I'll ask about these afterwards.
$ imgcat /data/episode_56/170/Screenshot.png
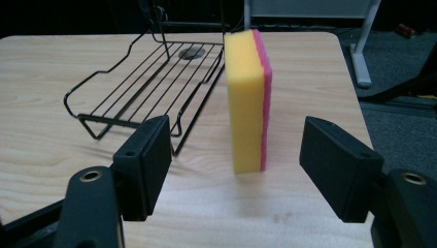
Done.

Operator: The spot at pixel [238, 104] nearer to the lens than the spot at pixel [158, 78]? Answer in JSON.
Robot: {"value": true}
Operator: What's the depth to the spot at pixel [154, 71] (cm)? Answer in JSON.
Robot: {"value_cm": 37.3}
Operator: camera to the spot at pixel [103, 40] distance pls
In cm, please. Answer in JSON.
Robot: {"value_cm": 50.0}
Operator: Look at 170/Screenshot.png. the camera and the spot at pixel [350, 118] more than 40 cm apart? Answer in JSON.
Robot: {"value": false}
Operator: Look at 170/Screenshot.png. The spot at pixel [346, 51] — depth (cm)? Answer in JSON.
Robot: {"value_cm": 152.5}
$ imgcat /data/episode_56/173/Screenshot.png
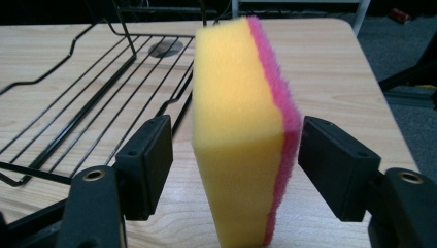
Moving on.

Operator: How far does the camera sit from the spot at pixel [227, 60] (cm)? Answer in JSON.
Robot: {"value_cm": 8.0}
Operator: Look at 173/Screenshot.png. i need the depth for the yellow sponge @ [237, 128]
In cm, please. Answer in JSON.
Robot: {"value_cm": 5.9}
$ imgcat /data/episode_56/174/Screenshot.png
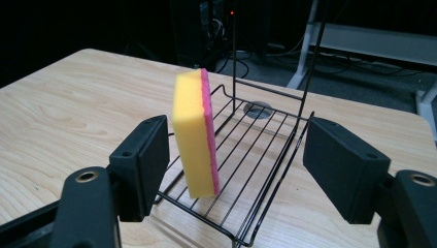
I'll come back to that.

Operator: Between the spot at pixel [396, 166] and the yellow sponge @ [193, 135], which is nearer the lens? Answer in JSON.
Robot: {"value": "yellow sponge @ [193, 135]"}
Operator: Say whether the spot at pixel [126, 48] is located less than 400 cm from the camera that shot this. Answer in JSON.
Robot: {"value": true}
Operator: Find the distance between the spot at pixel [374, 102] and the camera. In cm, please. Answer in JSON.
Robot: {"value_cm": 137.3}
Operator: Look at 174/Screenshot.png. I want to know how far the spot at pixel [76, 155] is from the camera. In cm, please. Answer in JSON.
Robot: {"value_cm": 33.4}
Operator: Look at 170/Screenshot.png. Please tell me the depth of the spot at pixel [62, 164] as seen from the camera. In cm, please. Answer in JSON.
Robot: {"value_cm": 25.0}
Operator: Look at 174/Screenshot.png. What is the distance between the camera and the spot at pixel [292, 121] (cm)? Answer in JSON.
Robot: {"value_cm": 36.0}
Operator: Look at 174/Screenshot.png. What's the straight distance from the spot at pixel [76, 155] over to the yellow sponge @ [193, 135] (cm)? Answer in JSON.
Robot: {"value_cm": 25.7}
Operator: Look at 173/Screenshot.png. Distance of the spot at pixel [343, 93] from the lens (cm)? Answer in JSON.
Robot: {"value_cm": 21.7}
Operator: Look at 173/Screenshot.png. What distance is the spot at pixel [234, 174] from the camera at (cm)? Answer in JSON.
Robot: {"value_cm": 6.7}
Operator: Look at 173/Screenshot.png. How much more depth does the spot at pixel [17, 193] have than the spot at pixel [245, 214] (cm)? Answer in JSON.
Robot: {"value_cm": 8.8}
